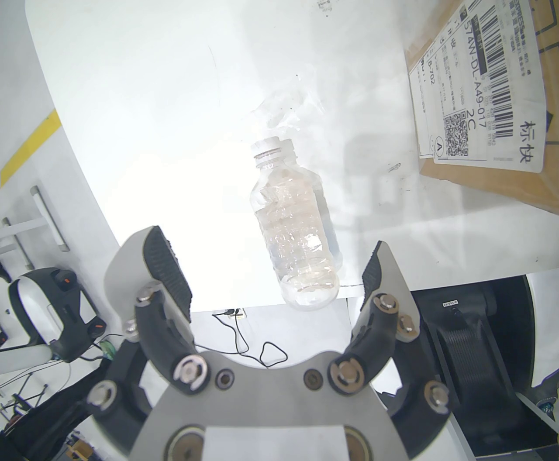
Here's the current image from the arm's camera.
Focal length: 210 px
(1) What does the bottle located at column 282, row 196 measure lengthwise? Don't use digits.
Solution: Eighteen centimetres
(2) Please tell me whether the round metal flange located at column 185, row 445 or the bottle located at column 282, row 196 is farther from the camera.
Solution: The bottle
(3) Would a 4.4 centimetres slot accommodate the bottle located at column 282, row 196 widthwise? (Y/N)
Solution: N
